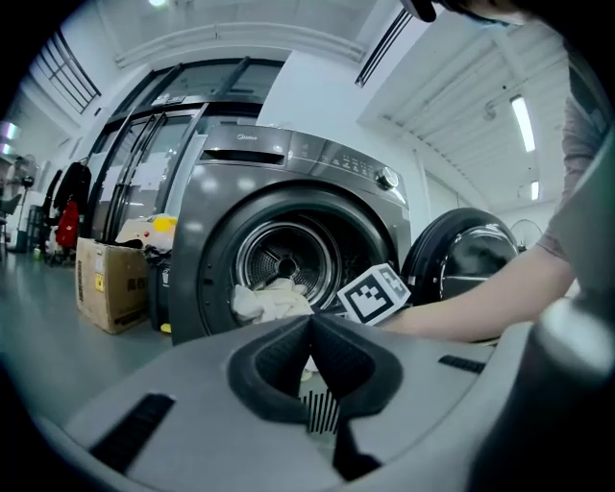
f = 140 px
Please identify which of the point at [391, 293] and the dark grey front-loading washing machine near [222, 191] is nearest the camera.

The point at [391, 293]

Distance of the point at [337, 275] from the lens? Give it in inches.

About 29.9 inches

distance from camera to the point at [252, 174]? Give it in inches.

About 10.4 inches

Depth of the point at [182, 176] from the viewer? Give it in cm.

About 129.9 centimeters

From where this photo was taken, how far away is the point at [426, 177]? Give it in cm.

About 196.0 centimeters

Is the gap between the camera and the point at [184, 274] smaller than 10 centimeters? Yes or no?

No

